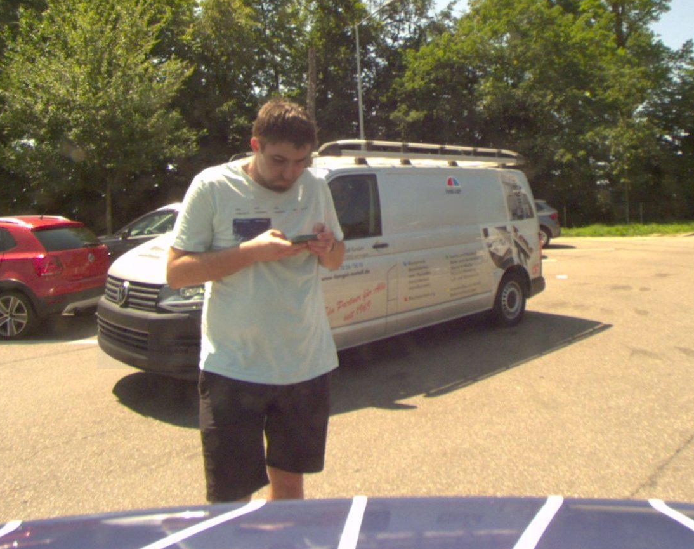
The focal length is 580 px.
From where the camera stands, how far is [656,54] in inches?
1295

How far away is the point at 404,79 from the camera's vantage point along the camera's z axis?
27198 millimetres

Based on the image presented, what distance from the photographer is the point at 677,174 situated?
112ft

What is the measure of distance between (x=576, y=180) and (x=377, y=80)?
11.5 m

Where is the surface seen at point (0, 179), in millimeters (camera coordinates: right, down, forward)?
(-12159, -3384, 20476)

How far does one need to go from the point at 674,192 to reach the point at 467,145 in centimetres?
1514

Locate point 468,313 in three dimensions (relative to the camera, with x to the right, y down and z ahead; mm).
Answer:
(1325, 404, 6254)

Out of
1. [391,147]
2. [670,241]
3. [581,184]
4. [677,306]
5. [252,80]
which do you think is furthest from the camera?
[581,184]

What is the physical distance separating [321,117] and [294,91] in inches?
92.6

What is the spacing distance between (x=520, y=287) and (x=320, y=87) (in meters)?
23.4

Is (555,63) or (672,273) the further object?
(555,63)

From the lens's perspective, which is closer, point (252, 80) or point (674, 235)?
point (674, 235)

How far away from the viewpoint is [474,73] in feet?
94.5

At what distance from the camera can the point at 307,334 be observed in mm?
2080

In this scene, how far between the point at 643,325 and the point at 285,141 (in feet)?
66.8

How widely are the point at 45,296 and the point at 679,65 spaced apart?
1649 inches

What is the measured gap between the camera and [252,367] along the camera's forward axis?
1.85m

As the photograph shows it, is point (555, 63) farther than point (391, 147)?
Yes

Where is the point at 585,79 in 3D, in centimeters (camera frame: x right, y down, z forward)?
(1237, -1000, 2841)

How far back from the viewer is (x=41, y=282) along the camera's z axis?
7.07m

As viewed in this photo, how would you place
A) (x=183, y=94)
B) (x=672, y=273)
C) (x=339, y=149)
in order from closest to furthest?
1. (x=672, y=273)
2. (x=183, y=94)
3. (x=339, y=149)

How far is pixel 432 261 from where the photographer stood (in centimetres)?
578

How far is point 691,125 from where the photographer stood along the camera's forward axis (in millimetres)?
32261
